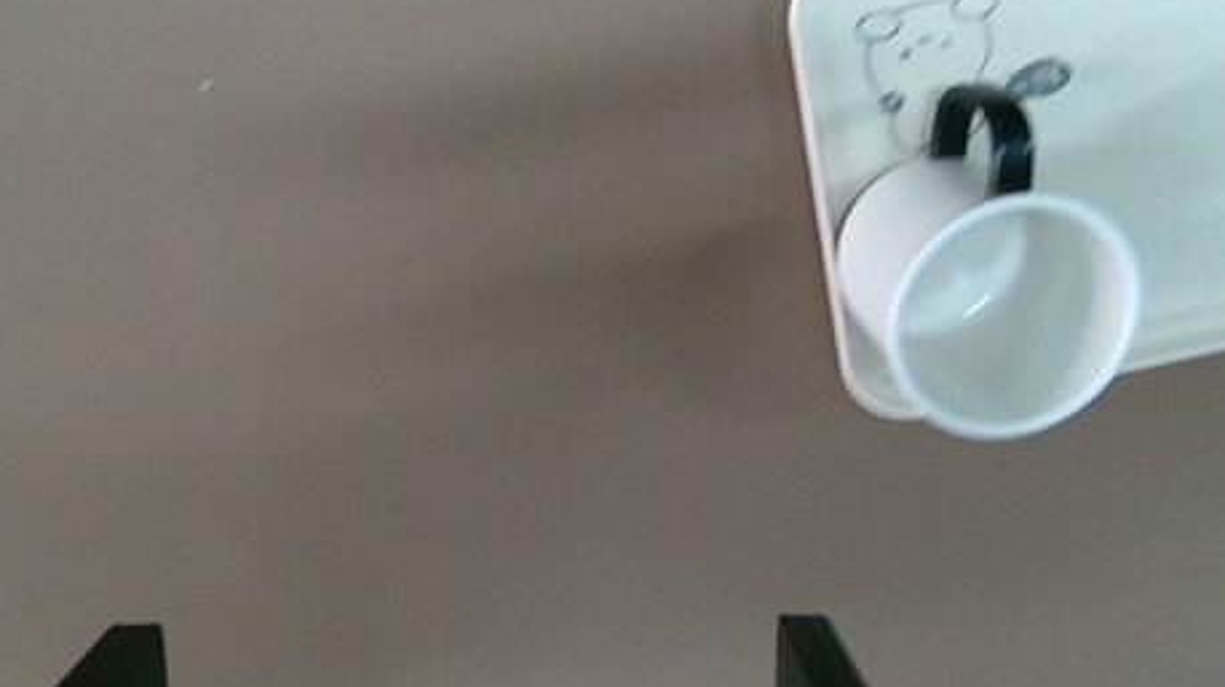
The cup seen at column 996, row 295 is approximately 11.7 cm in width.
